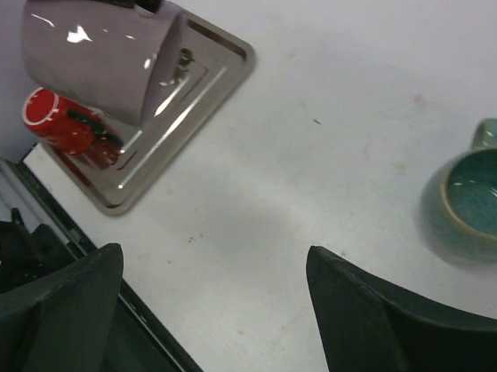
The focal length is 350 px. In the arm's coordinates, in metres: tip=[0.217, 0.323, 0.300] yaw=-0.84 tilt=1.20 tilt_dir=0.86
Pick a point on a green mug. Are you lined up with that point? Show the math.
Green mug: pixel (475, 197)
Where the gripper would land, going straight down: (295, 298)
Offset right in the picture ≈ 0.205 m
Offset up in the picture ≈ 0.104 m
Picture right, in the arm's axes = (cos(yaw), sin(yaw)) = (cos(-0.84), sin(-0.84)) = (0.667, -0.745)
Picture up, in the arm's axes = (-sin(yaw), cos(yaw)) = (0.745, 0.667)
Move = offset right * picture right + offset up * picture up = 0.205 * (0.667, -0.745) + 0.104 * (0.745, 0.667) = (0.214, -0.083) m
Goal = tip + move = (0.217, 0.323) + (0.214, -0.083) = (0.431, 0.240) m
Length of the move = sqrt(0.214^2 + (-0.083)^2) = 0.230 m
Lined up (within 0.02 m)? 0.230 >= 0.02, so no
